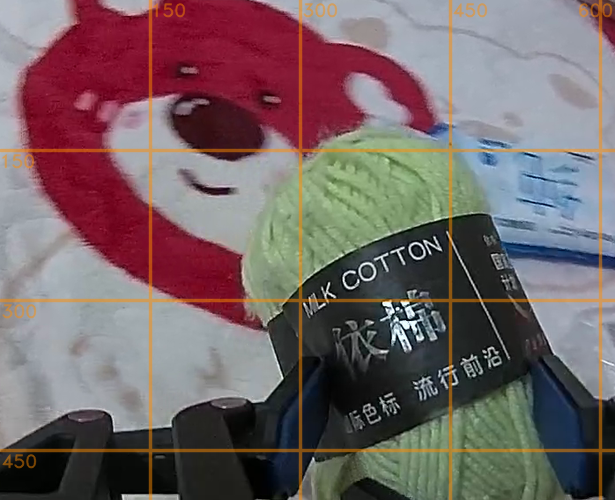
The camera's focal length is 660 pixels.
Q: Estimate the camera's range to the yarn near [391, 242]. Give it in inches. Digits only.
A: 5.5
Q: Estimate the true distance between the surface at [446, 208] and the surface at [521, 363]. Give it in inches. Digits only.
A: 1.5
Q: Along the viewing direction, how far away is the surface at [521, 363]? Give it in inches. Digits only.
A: 5.3
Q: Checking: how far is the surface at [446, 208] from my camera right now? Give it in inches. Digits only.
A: 5.8
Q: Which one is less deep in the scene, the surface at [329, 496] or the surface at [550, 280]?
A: surface at [329, 496]
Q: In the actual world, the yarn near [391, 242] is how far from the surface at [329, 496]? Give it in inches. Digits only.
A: 2.4
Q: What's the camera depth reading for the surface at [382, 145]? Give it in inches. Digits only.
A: 6.1
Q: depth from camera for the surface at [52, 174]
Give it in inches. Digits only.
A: 11.4
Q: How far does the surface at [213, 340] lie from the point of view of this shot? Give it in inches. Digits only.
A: 10.6
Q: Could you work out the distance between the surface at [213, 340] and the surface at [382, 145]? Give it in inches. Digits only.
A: 5.6
